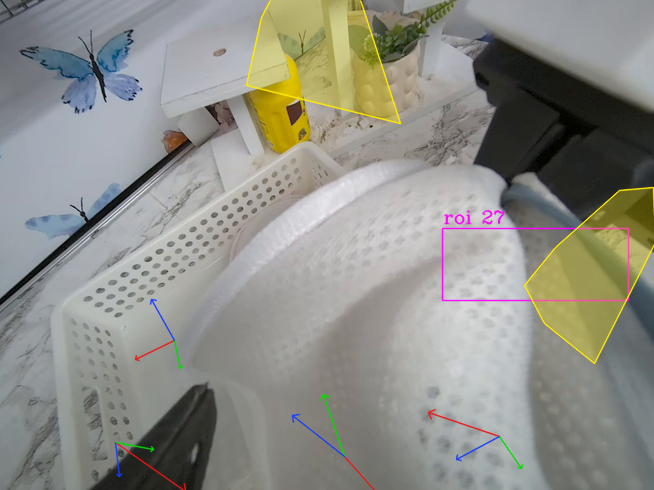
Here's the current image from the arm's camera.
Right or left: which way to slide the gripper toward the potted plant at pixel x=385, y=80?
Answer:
right
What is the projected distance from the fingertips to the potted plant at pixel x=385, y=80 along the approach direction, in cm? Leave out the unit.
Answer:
40.4
